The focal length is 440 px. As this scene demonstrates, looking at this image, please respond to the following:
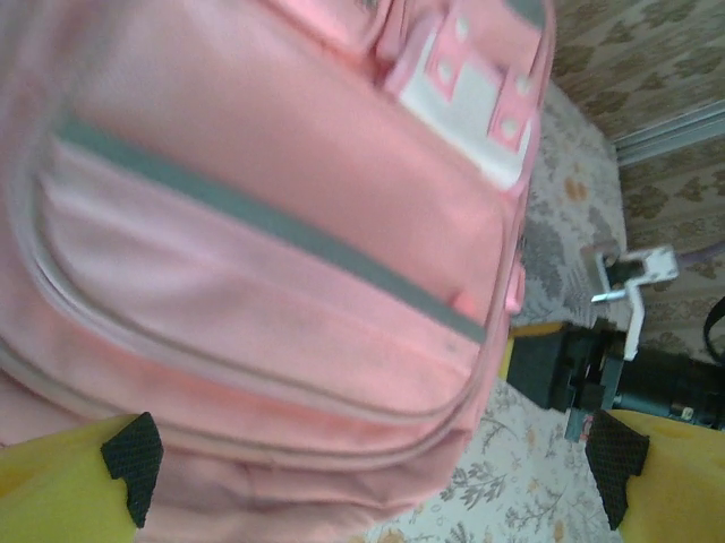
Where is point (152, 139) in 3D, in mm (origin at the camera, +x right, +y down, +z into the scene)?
(-75, -47, 154)

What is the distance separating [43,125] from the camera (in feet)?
0.45

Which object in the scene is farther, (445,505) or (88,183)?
(445,505)

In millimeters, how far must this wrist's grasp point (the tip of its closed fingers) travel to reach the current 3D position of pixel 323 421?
111

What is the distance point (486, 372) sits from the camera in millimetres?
282

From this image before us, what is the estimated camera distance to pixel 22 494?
6.3cm

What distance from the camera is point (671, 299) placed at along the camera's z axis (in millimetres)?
765

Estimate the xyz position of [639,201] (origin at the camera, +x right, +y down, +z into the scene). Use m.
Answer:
(0.527, -0.136, 0.845)

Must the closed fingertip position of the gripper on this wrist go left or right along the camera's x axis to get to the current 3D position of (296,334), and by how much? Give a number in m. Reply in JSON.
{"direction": "left", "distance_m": 0.029}

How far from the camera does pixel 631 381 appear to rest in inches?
11.16

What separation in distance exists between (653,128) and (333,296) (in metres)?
0.89

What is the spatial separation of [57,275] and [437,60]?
21.1 centimetres

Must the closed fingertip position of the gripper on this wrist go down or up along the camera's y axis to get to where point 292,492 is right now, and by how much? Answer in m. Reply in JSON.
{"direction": "down", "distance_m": 0.059}

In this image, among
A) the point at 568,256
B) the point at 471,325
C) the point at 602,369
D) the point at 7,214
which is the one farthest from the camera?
the point at 568,256

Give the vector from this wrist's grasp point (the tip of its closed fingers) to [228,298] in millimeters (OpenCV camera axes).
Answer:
(-53, -25, 69)

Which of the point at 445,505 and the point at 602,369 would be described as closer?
the point at 602,369

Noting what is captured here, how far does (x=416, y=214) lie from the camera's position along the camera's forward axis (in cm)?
22.5

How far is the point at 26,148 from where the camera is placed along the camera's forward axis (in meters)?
0.13

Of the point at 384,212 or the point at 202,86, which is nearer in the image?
the point at 202,86

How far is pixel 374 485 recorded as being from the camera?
8.43 inches

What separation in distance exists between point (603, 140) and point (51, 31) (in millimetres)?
843

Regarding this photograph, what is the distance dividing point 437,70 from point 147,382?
212mm

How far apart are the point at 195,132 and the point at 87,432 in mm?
115

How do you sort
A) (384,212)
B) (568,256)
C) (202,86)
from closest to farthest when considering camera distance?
(202,86) → (384,212) → (568,256)

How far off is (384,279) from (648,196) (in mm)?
843

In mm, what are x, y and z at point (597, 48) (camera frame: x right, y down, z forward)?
(346, -336, 653)

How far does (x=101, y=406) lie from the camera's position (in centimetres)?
15.4
